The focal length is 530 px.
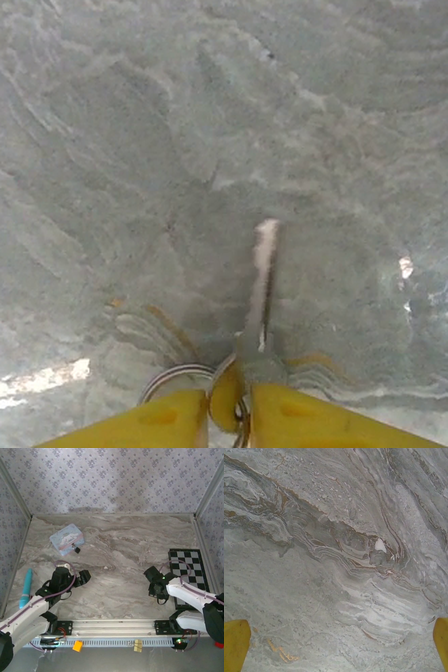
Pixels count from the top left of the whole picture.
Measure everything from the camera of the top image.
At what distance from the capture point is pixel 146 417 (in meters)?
0.08

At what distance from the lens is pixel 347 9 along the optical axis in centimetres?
8.4

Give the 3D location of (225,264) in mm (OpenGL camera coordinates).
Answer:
(0, -7, -95)

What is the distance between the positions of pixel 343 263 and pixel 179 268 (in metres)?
0.03

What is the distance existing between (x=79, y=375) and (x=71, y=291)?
0.02 metres

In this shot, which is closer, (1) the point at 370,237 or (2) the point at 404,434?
(2) the point at 404,434

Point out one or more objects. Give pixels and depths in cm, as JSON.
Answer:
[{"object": "key", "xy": [263, 278], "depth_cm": 9.6}]

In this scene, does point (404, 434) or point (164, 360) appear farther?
point (164, 360)

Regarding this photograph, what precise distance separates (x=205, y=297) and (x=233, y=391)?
0.061ft

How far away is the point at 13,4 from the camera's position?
0.271ft

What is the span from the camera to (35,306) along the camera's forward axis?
0.10 m

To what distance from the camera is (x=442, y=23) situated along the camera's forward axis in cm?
8.5

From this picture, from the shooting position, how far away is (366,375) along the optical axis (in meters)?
0.10

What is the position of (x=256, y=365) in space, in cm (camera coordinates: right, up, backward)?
(0.6, -2.6, -10.0)

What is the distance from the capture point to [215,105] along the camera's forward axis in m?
0.09

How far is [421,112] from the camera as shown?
0.290 feet
